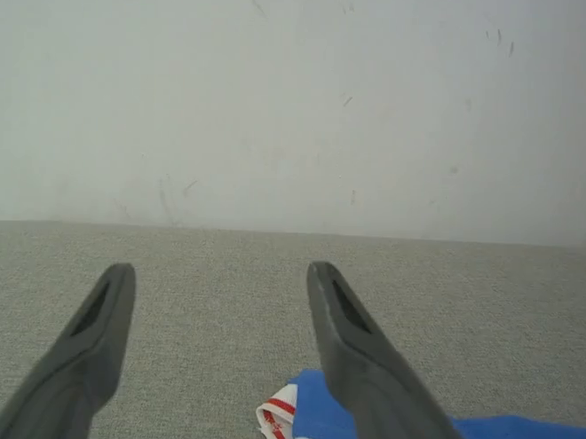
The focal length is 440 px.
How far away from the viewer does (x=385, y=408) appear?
0.230 feet

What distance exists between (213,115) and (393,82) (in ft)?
0.74

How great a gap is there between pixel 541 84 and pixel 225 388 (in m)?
0.53

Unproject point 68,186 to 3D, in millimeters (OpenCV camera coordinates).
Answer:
(-324, -49, 597)

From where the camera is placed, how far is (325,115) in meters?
0.57

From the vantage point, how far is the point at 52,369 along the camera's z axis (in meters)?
0.07

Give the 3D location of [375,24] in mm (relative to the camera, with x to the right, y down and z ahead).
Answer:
(92, -224, 523)

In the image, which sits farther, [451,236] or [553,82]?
[451,236]

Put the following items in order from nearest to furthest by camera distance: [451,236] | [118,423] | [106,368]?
[106,368] < [118,423] < [451,236]

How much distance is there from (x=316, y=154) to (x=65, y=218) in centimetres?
38.3

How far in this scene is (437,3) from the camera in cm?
51.7

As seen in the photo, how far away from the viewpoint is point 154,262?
397mm

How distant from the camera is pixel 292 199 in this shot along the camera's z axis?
24.47 inches

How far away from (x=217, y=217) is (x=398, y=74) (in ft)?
0.99

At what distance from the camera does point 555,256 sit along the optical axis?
476mm

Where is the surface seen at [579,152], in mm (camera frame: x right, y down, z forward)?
(370, -87, 608)

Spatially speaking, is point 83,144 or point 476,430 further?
point 83,144

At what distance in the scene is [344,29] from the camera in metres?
0.52

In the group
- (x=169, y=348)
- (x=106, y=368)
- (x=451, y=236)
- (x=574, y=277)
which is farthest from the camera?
(x=451, y=236)

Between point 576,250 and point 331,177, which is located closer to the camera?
point 576,250

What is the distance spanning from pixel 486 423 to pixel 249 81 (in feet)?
1.45

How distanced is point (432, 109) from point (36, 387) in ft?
1.89

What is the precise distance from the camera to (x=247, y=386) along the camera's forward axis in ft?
0.87
